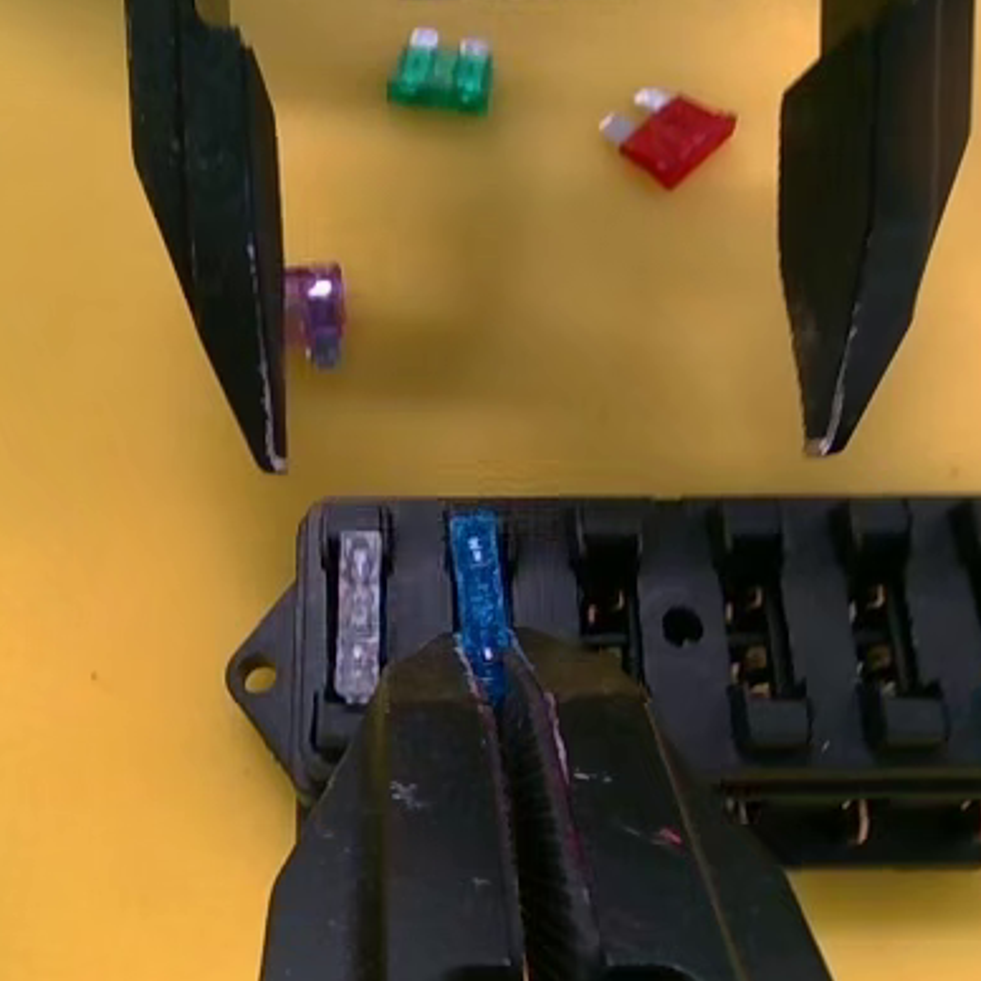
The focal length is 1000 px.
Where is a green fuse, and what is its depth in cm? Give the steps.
Location: (446, 72)
Edge pixels: (399, 64), (491, 83)
Span in pixels = √((491 - 399)² + (83 - 64)²) = 94 px
Physical span ≈ 1.7 cm
Depth = focal length × physical span / span in pixels = 1000 × 1.7 / 94 = 18.1 cm
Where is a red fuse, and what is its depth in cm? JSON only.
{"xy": [673, 140], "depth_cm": 17.1}
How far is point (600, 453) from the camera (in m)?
0.152
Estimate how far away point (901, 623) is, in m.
0.115
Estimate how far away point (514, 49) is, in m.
0.183
